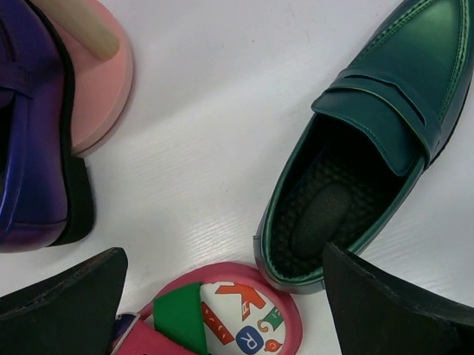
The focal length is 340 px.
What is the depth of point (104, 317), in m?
0.123
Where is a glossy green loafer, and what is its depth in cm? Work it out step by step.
Pixel: (384, 120)
Endpoints: (318, 97), (421, 174)
Apparent size = sqrt((421 - 318)^2 + (174 - 97)^2) = 129 px
Physical size: about 8.8 cm
Depth = focal length * physical size / apparent size = 340 * 8.8 / 129 = 23.2 cm
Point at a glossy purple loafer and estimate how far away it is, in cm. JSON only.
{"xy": [24, 199], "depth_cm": 26.8}
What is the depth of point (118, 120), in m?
0.361
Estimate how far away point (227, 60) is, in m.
0.342
